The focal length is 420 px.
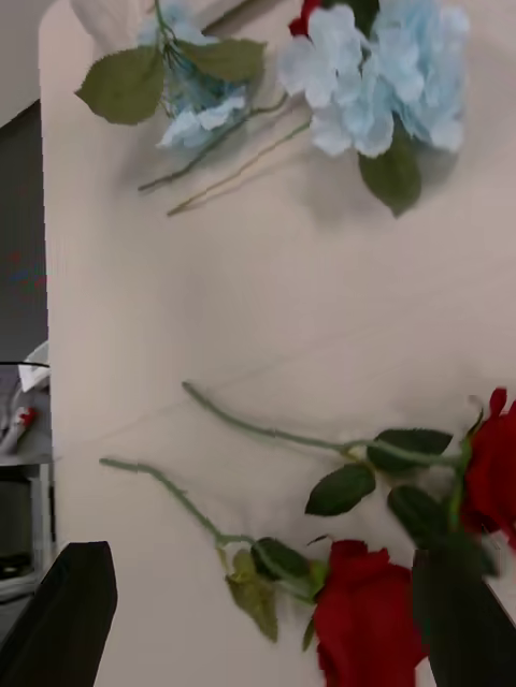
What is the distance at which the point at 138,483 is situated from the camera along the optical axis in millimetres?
387

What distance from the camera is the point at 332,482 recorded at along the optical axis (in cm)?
29.8

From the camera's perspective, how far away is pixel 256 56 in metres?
0.471

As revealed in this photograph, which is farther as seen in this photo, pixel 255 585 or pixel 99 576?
pixel 255 585

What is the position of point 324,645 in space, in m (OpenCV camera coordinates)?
(0.040, 0.169, 0.235)

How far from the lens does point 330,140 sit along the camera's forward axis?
13.02 inches

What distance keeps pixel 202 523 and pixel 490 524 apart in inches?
7.91

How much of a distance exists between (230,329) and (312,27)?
250 millimetres

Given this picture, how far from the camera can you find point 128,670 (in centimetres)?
33.7

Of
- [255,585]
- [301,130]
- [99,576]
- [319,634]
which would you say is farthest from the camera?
[301,130]

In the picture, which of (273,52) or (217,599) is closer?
(217,599)

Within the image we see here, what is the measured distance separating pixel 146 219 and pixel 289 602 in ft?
1.357

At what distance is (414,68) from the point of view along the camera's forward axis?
1.000 ft

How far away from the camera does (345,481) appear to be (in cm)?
29.6

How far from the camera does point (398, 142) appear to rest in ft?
1.072

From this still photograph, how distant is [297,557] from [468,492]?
128 mm

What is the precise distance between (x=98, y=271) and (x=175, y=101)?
218 millimetres

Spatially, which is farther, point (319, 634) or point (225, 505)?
point (225, 505)

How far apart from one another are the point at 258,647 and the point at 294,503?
4.03 inches

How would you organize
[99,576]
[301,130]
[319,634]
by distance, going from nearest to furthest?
1. [99,576]
2. [319,634]
3. [301,130]

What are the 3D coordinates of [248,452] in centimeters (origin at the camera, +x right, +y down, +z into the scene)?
(-0.3, 8.9, 34.9)

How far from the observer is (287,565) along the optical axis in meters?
0.286

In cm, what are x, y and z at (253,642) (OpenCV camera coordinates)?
(0.1, 21.6, 30.2)
